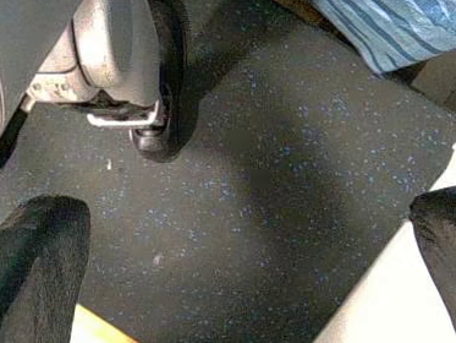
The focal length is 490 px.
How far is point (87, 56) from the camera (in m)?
0.26
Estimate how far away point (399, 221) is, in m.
0.61
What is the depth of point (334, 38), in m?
0.59
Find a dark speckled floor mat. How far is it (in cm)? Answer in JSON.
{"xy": [291, 183], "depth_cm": 62.1}
